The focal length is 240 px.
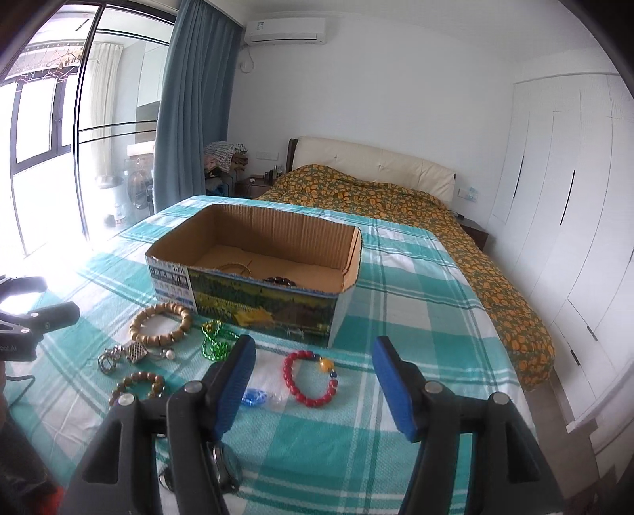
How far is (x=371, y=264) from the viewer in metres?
0.50

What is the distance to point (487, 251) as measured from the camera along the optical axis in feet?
7.47

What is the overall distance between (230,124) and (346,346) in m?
2.85

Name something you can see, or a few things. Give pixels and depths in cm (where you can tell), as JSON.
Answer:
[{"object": "cardboard box", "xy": [258, 269], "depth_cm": 42.5}, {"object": "red bracelet", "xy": [310, 378]}]

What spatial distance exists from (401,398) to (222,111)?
9.656ft

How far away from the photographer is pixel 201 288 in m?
0.28

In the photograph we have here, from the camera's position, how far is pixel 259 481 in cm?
14.8

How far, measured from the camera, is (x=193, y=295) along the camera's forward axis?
11.57 inches

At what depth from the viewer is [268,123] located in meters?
2.23

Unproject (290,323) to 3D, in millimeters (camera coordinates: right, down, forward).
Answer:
(-25, 58, 281)

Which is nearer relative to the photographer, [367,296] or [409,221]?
[367,296]

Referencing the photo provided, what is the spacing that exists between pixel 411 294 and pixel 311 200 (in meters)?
1.62

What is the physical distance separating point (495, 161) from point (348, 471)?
306.8cm

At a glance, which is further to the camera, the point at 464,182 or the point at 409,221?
the point at 464,182

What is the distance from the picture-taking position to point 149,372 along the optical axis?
0.22 metres

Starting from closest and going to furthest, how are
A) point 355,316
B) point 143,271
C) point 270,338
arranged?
point 270,338
point 355,316
point 143,271

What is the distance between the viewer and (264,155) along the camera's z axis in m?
2.43

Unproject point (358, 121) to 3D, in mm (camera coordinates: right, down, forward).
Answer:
(462, -1547, 2086)
